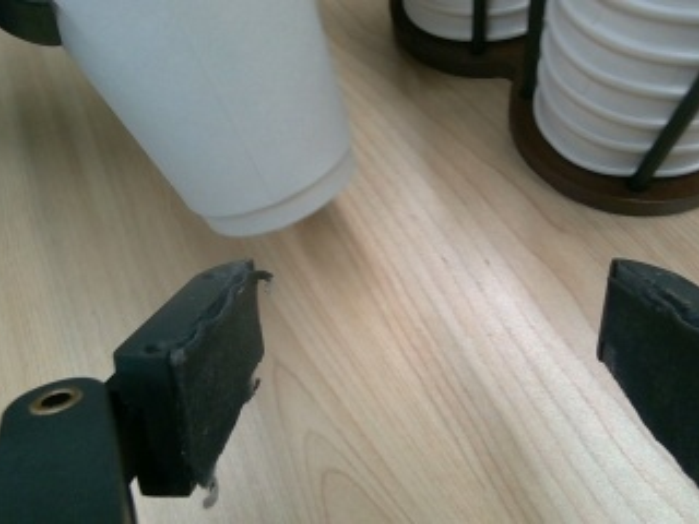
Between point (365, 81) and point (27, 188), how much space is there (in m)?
0.191

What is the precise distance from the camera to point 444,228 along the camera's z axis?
0.664 feet

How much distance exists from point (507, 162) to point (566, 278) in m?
0.061

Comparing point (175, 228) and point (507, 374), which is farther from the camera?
point (175, 228)

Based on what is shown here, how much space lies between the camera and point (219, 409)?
7.9cm

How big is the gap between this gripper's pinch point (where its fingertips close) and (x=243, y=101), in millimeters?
71

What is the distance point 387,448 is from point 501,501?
0.042 meters

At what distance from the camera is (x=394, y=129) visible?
23.2cm

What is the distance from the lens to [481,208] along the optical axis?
202mm

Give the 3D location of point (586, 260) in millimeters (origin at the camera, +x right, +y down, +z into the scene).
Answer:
(94, 0, 181)

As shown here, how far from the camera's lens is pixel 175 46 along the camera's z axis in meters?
0.118

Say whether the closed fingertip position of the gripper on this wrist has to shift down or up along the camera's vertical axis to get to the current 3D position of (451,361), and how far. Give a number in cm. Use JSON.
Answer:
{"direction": "down", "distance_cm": 3.1}

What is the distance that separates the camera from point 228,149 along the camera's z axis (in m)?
0.138

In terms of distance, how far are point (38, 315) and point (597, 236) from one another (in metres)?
0.250

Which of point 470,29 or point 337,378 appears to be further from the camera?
point 470,29

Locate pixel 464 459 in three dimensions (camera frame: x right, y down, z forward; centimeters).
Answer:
(4.0, 6.8, 16.1)

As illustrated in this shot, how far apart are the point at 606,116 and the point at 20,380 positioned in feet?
0.851

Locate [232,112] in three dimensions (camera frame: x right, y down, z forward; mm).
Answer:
(-31, -40, 131)

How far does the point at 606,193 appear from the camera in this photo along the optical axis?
180 millimetres

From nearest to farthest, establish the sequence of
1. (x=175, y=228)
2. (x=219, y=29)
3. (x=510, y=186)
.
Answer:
(x=219, y=29) → (x=510, y=186) → (x=175, y=228)

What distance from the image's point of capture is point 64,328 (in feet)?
0.737

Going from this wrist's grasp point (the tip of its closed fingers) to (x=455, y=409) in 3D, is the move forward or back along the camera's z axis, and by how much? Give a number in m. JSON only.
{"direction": "forward", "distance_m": 0.058}

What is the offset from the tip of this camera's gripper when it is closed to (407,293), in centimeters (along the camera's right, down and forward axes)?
(0.5, 0.6, 8.2)

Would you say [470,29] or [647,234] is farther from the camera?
[470,29]

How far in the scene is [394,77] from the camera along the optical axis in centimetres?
24.8

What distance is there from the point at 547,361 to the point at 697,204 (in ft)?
0.292

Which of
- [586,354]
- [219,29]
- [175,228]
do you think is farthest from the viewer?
[175,228]
